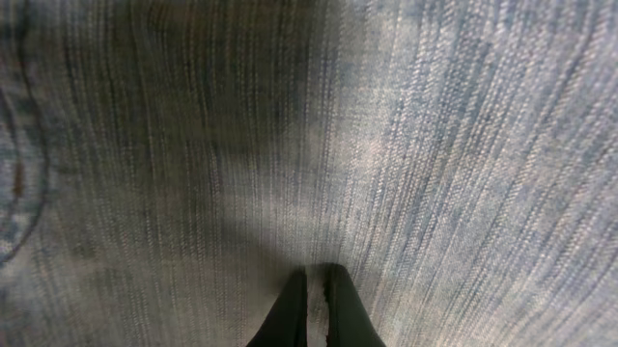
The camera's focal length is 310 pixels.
If I drew a straight line from the spot at pixel (219, 177) to the spot at pixel (281, 161), how long would it be, in cm? Answer: approx. 1.6cm
How far is the spot at pixel (305, 166) from where the picture was taken, in cm? Answer: approx. 7.6cm
Give me the depth of the spot at pixel (500, 187). In cm, please. Answer: approx. 7.6cm
